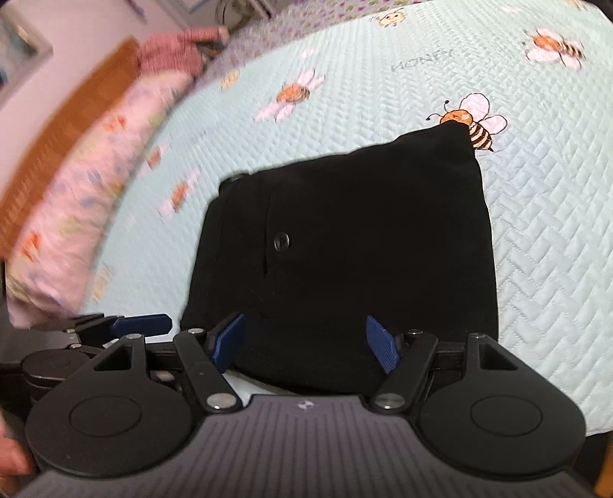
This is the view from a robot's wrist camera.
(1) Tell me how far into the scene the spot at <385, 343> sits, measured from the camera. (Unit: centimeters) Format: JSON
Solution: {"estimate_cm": 10.2}
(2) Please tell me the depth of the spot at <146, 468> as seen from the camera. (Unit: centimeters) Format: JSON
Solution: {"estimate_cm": 3.3}
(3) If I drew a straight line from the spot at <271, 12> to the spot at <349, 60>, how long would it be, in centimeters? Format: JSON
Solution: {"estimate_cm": 206.1}
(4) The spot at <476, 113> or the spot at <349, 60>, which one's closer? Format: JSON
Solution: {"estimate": "spot at <476, 113>"}
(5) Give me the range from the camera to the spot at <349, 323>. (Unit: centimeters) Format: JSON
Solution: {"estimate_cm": 19.3}
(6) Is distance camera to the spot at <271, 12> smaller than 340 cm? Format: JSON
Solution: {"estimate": true}
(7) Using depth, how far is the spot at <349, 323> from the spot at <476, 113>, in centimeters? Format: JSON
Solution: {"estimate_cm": 32.2}
